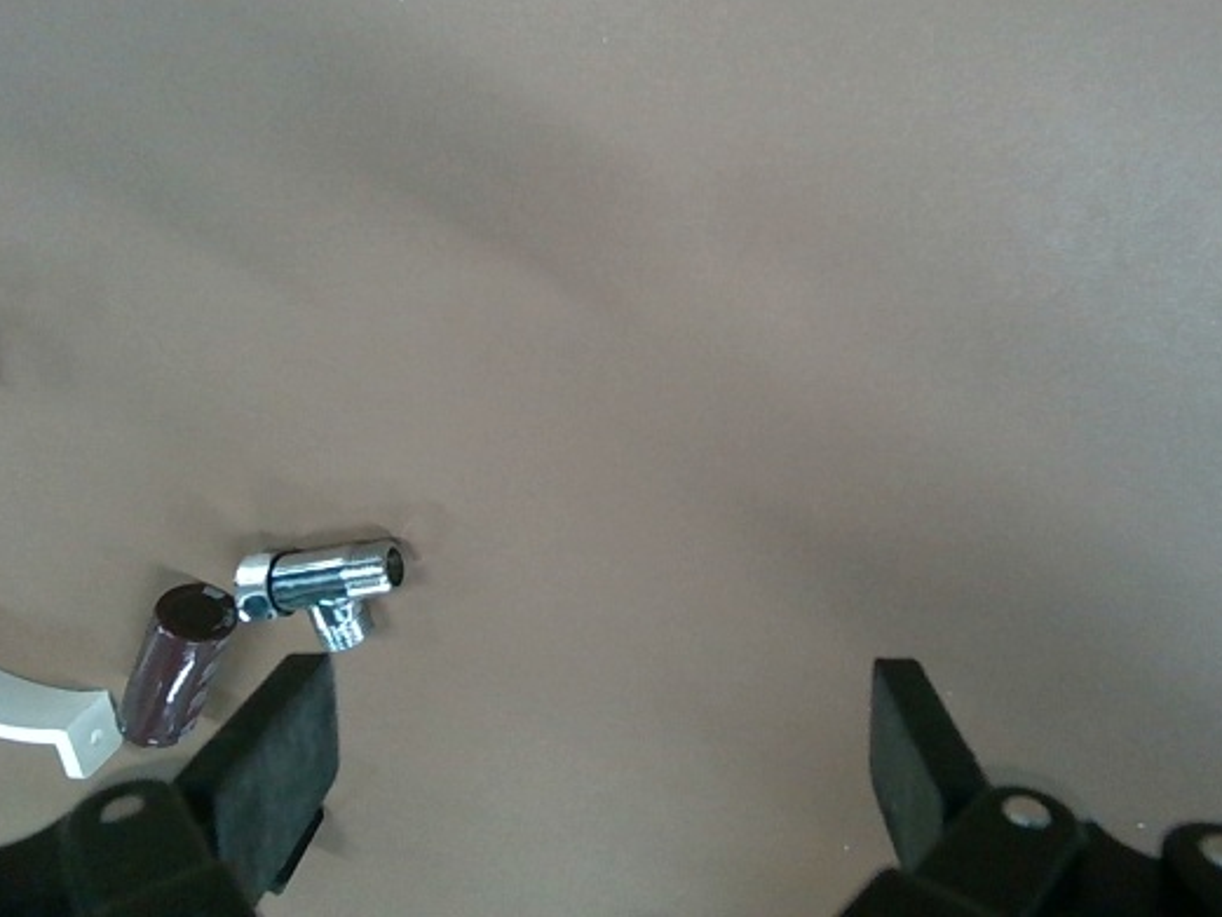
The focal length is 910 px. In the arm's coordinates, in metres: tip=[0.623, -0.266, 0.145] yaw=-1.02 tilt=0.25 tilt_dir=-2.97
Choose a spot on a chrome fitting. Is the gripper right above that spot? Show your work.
Chrome fitting: at (317, 575)
Where the gripper would land: (670, 405)
Gap right in the image ≈ -0.128 m
Gap up in the image ≈ -0.062 m
Image right, in the arm's axes = (cos(yaw), sin(yaw)) = (cos(-1.02), sin(-1.02)) = (0.523, -0.852)
Image up, in the arm's axes = (-sin(yaw), cos(yaw)) = (0.852, 0.523)
Move = gap right × image right + gap up × image up = -0.128 × (0.523, -0.852) + (-0.062) × (0.852, 0.523) = (-0.120, 0.077) m
Target = tip + move = (0.623, -0.266) + (-0.120, 0.077) = (0.503, -0.189) m
Length of the move = √((-0.120)² + 0.077²) = 0.143 m
Lined up (within 0.02 m)? 0.143 ≥ 0.02, so no
